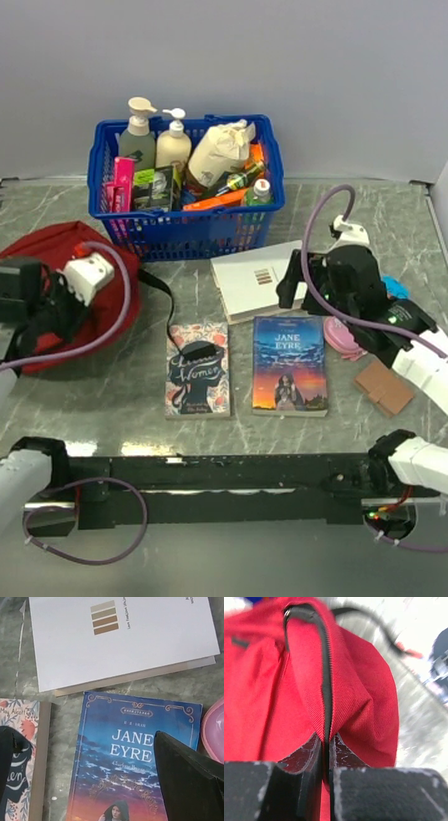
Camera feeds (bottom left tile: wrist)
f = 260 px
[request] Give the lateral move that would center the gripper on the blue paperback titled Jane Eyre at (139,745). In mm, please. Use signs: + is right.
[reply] 61
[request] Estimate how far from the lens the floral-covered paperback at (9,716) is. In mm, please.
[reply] 372
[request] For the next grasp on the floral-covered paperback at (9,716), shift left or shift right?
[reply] left
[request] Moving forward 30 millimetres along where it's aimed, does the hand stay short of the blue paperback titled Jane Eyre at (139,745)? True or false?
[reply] True.
